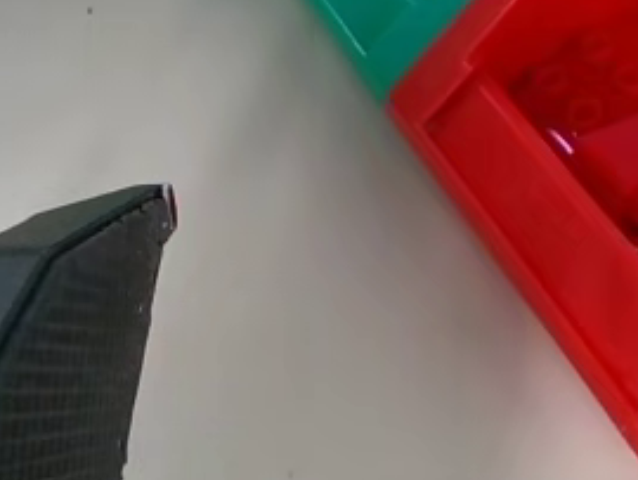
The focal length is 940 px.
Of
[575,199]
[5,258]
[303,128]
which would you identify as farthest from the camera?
[303,128]

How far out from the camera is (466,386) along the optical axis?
233 millimetres

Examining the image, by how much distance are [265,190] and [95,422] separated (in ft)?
0.583

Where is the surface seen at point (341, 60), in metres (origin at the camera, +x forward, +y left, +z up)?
(0.291, -0.007, 0.056)

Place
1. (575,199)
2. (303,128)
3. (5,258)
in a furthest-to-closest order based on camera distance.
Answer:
(303,128)
(575,199)
(5,258)

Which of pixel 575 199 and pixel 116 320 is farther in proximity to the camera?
pixel 575 199

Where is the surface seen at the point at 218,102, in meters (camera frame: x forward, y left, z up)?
(0.277, 0.029, 0.040)

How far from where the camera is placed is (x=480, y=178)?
230 mm

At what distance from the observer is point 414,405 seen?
9.03 inches

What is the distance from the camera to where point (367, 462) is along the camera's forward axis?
8.66 inches

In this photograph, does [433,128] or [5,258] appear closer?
[5,258]

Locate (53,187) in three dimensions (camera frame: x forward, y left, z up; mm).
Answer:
(256, 68, 14)

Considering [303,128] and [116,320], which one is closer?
[116,320]

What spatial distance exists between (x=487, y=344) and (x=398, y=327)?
2.3cm

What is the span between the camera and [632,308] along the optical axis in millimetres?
199

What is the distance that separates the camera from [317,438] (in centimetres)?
22.2

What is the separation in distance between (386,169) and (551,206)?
66 millimetres

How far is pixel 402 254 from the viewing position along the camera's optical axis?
0.831 ft

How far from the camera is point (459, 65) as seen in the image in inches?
9.12

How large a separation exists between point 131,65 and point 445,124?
0.333 ft

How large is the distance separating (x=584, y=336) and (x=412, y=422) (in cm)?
4.7

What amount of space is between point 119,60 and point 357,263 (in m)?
0.098

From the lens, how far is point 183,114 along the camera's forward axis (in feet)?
0.897
